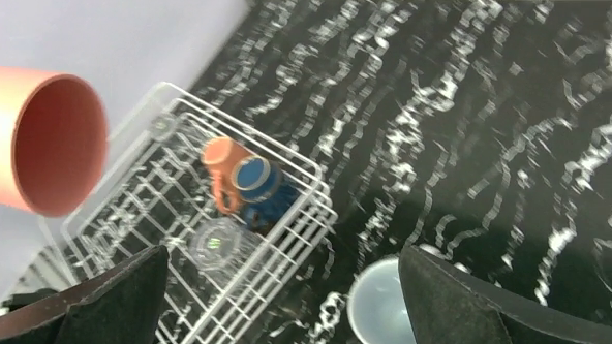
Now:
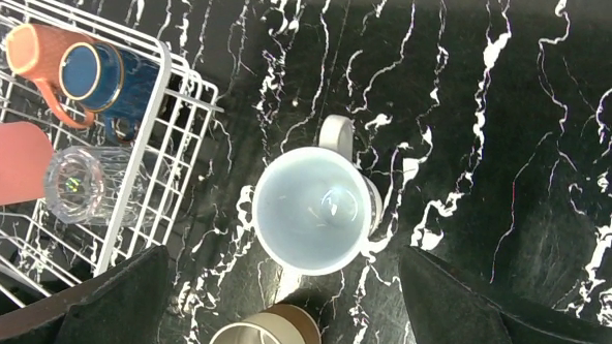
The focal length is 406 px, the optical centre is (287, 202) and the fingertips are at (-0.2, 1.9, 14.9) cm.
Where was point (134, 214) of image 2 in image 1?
[241, 292]
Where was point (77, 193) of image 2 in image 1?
[215, 251]
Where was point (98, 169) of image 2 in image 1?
[239, 239]
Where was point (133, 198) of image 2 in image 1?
[247, 277]
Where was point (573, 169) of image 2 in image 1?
out of view
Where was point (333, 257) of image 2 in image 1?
out of view
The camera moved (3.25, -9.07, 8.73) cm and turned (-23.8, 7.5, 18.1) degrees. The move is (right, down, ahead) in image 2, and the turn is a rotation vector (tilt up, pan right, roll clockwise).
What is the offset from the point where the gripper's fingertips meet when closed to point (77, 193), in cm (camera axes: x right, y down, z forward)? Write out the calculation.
Match in image 1: (215, 251)
Lens distortion: small
Without the rotation = (215, 251) rotated by (23.8, -7.5, -18.1) degrees = (149, 111)
Parallax in y = 111 - 193 = -82 px
Pixels from centre = 111 - 202 = -91 px
Depth = (focal length · move down - pixels from centre · move ahead) / parallax = (406 · (-9.07) - (-91) · 8.73) / (-82) = (-3682.42 - (-794.43)) / (-82) = -2887.99 / (-82) = 35.2 cm
Right of the camera ≈ -18.4 cm
Down from the camera ≈ -0.8 cm
From the fingertips = (right, down, depth) - fingertips = (-18.4, -0.8, 35.2) - (-0.2, 1.9, 14.9) = (-18.2, -2.7, 20.3) cm
Is that point where the fingertips would close? no
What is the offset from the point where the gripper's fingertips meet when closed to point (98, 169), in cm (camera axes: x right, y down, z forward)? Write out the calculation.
Match in image 1: (239, 239)
Lens distortion: small
Without the rotation = (239, 239) rotated by (23.8, -7.5, -18.1) degrees = (168, 90)
Parallax in y = 90 - 169 = -79 px
Pixels from centre = 90 - 202 = -112 px
Depth = (focal length · move down - pixels from centre · move ahead) / parallax = (406 · (-9.07) - (-112) · 8.73) / (-79) = (-3682.42 - (-977.76)) / (-79) = -2704.66 / (-79) = 34.2 cm
Right of the camera = (x - centre x) · depth / focal length = (98 - 287) · 34.2 / 406 = -15.9 cm
Down from the camera = (y - centre y) · depth / focal length = (169 - 202) · 34.2 / 406 = -2.8 cm
From the fingertips = (right, down, depth) - fingertips = (-15.9, -2.8, 34.2) - (-0.2, 1.9, 14.9) = (-15.7, -4.7, 19.3) cm
Is that point where the fingertips would close? no
